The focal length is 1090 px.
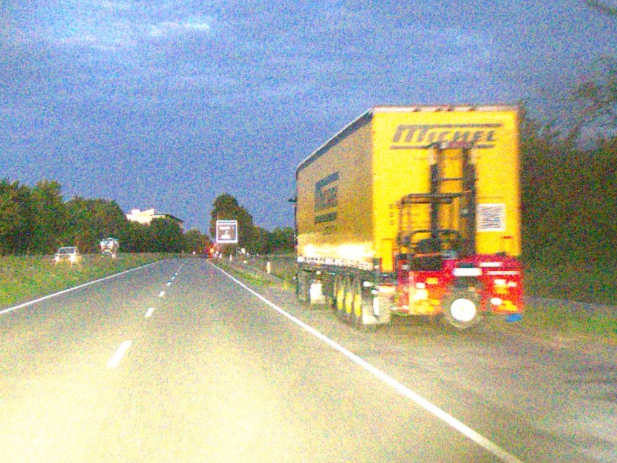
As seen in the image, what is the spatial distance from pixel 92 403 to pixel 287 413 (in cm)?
196

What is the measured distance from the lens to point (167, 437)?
8.82 meters

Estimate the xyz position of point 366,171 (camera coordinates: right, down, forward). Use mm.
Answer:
(1060, -1070, 20560)

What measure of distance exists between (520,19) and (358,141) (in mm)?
3642

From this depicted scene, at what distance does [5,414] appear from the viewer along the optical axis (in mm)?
9822

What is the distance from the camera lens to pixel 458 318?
18434 mm

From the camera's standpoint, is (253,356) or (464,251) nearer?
(253,356)

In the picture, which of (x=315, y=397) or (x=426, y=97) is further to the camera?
(x=426, y=97)

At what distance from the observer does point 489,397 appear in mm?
12051

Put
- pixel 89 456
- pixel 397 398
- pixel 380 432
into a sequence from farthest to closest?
pixel 397 398 → pixel 380 432 → pixel 89 456

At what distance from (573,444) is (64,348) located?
375 inches

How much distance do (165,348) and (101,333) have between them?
10.7ft

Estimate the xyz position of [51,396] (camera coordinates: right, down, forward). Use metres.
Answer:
(-2.66, 1.62, 11.12)

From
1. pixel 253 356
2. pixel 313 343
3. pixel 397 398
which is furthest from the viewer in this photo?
pixel 313 343

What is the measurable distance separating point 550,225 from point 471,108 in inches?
1023

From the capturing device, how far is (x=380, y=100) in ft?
63.7

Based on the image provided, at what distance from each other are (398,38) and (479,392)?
8.48 meters

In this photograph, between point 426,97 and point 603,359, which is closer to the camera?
point 603,359

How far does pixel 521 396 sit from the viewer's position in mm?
12091

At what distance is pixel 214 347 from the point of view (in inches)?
687

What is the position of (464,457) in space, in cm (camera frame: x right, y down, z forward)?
(117, 163, 838)

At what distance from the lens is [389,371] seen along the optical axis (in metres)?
14.5

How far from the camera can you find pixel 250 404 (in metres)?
10.8
